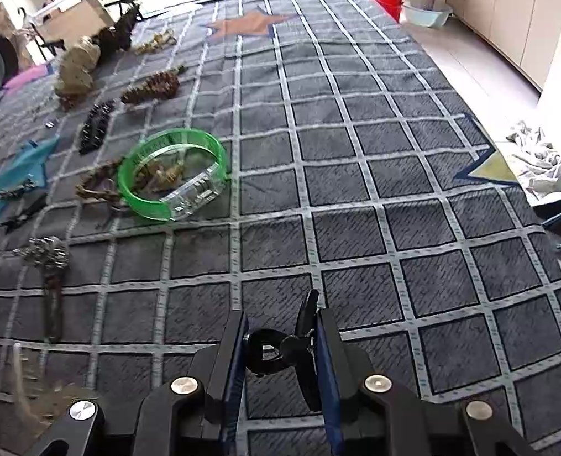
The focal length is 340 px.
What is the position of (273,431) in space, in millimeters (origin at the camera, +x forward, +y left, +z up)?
(133, 3, -91)

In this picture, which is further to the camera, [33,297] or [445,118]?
[445,118]

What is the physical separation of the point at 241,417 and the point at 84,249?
155mm

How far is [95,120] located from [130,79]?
8.8 centimetres

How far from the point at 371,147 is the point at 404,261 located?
92 mm

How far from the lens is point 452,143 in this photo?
224mm

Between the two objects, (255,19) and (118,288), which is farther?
(255,19)

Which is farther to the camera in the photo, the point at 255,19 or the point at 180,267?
the point at 255,19

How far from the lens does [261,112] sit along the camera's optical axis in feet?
0.876

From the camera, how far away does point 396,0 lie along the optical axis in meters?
1.460

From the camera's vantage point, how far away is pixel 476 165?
20.7 centimetres

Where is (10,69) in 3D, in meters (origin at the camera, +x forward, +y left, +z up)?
(1.306, 1.520, 0.910)

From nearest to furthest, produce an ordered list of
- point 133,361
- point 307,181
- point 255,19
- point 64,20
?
point 133,361 < point 307,181 < point 255,19 < point 64,20

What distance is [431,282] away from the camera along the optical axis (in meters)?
0.164

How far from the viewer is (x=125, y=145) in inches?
10.66

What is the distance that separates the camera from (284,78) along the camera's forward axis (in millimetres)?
298

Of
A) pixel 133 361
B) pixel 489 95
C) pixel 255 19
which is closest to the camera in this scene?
pixel 133 361

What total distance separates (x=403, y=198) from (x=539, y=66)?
57.36 inches

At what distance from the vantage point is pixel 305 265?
0.597 feet

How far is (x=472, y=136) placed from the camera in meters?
0.225

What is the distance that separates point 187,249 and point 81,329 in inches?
3.29

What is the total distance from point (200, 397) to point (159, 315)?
4.47 inches

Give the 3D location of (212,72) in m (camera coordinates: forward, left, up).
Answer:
(0.325, 0.071, 0.164)
